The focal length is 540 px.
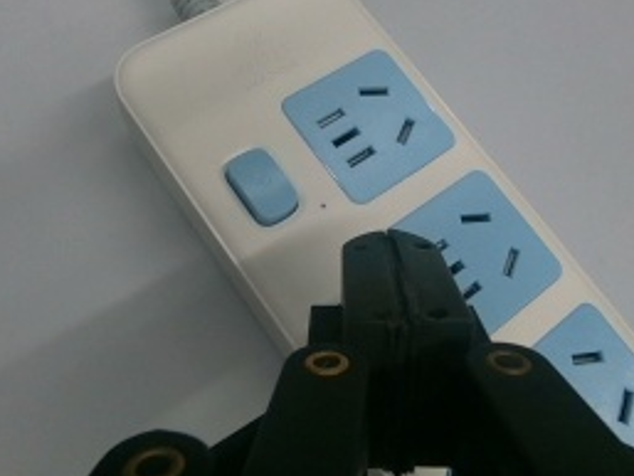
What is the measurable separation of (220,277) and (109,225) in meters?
0.034

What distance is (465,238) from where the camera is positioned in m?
0.128

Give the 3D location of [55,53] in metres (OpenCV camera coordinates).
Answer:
(-0.078, -0.056, 0.163)

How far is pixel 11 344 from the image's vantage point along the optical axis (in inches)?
5.44

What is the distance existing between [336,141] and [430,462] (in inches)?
3.12

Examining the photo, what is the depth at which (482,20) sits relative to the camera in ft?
0.618

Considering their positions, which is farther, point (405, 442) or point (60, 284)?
point (60, 284)

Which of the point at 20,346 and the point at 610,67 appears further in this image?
the point at 610,67

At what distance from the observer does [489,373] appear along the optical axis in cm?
6.8

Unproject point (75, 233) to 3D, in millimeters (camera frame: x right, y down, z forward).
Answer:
(-66, -1, 148)

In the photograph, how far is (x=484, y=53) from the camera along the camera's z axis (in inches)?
7.27

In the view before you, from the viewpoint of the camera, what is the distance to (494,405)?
2.46 inches

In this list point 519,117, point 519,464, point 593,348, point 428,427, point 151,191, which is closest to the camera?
point 519,464

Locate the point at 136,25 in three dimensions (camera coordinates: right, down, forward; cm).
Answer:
(-5.6, -6.6, 16.9)

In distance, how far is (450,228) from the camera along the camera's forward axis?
0.422 ft

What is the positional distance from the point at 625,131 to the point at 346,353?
159 millimetres

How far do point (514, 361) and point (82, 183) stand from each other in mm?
126

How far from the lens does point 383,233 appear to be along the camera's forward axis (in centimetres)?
9.9

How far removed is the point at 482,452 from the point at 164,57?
115mm

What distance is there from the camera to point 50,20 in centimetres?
16.6

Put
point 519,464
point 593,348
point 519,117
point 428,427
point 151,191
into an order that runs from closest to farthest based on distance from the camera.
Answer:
point 519,464
point 428,427
point 593,348
point 151,191
point 519,117

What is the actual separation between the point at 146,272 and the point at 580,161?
0.142 metres
